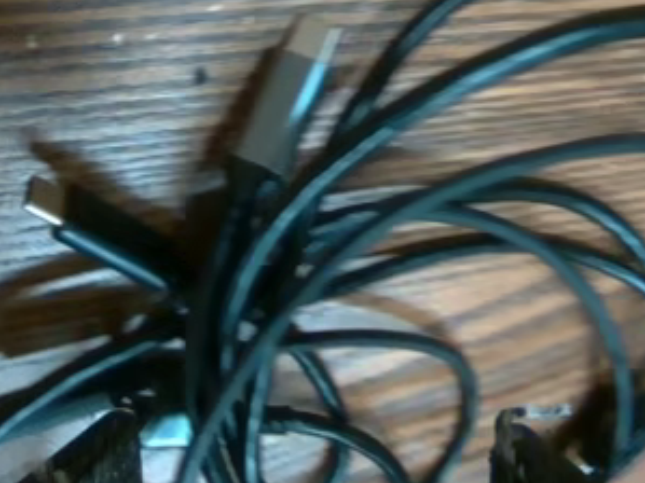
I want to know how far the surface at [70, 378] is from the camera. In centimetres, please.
14cm

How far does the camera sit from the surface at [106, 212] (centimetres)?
13cm

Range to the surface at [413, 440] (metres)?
0.19m

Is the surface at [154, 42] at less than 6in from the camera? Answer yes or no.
yes

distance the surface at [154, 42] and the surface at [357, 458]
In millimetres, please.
121mm

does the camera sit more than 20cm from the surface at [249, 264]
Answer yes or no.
no

